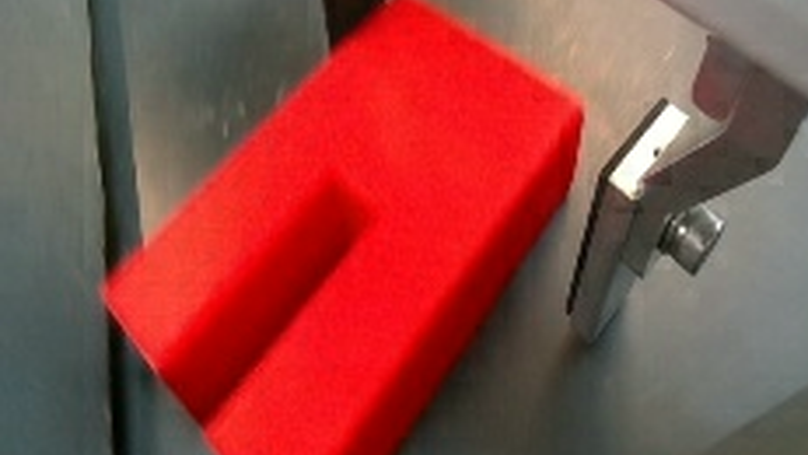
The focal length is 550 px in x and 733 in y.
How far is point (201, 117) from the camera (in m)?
0.177
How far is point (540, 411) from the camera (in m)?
0.127
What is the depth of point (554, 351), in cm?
13.3
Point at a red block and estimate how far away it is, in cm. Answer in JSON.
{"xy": [309, 302], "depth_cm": 12.3}
